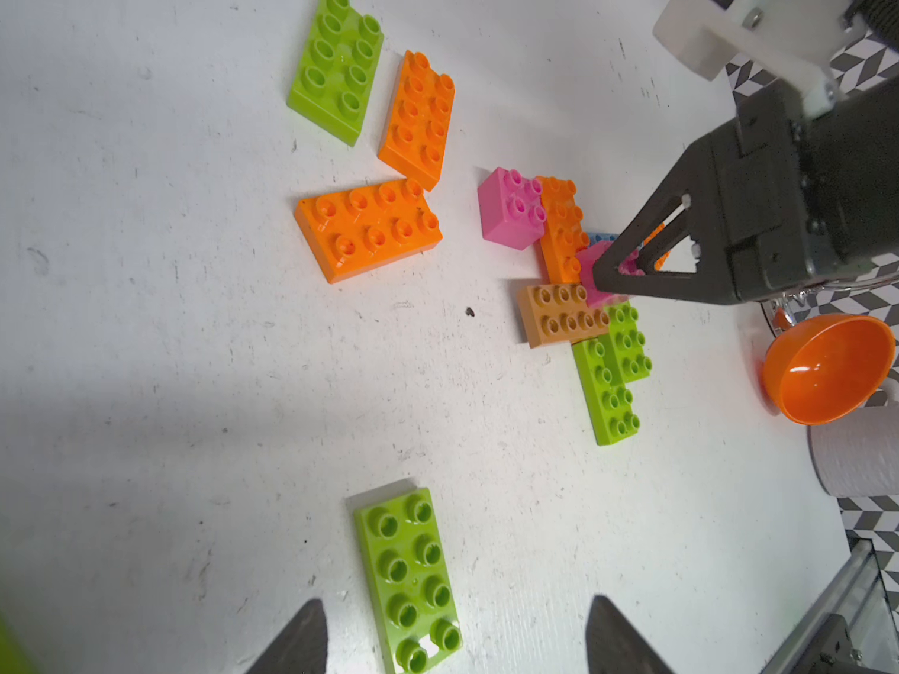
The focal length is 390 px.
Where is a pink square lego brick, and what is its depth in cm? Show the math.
Position in the image: (512, 210)
Opposite edges: (480, 212), (541, 205)
Apparent size = sqrt((541 - 480)**2 + (212 - 205)**2) = 61 px
Real size ~ 3.5 cm
Depth = focal length * real size / apparent size = 390 * 3.5 / 61 = 22.4 cm
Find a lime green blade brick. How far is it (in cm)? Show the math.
Position in the image: (405, 566)
Opposite edges: (371, 596), (448, 580)
Apparent size = sqrt((448 - 371)**2 + (596 - 580)**2) = 79 px
Real size ~ 3.3 cm
Depth = focal length * real size / apparent size = 390 * 3.3 / 79 = 16.3 cm
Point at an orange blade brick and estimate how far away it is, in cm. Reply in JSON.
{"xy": [374, 225], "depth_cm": 18.0}
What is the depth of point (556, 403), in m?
0.240
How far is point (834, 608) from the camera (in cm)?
41.3
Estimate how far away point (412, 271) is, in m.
0.199
